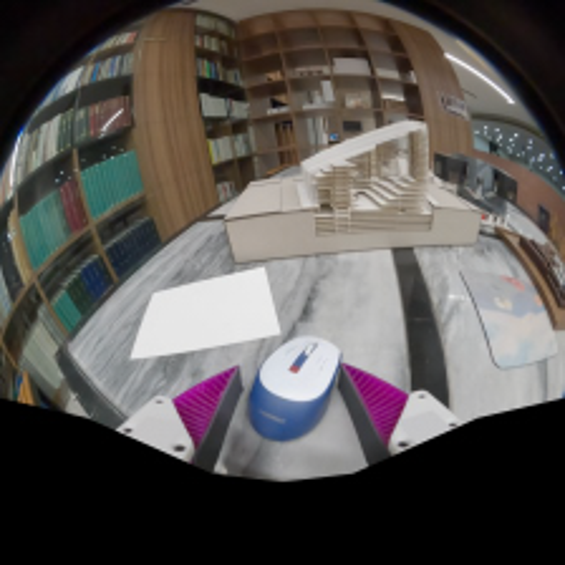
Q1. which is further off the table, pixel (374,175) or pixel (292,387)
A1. Pixel (374,175).

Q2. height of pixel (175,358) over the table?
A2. 0.0 centimetres.

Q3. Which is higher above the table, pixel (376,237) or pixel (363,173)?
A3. Pixel (363,173).

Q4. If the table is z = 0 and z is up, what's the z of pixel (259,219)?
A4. 8.0 centimetres.

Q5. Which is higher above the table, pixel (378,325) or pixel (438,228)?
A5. Pixel (438,228).

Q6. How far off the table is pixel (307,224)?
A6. 6.3 centimetres.

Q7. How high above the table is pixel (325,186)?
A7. 12.1 centimetres.

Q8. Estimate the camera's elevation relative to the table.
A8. 19.4 centimetres.

